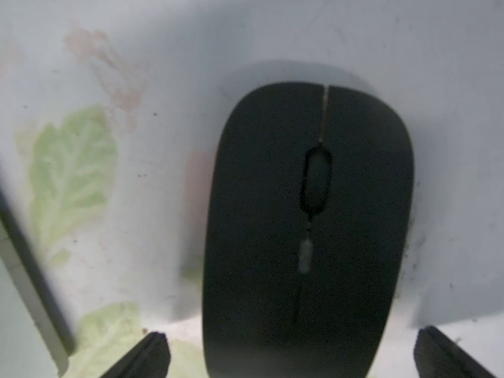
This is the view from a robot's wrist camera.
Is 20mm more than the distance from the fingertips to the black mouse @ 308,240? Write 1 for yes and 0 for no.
0
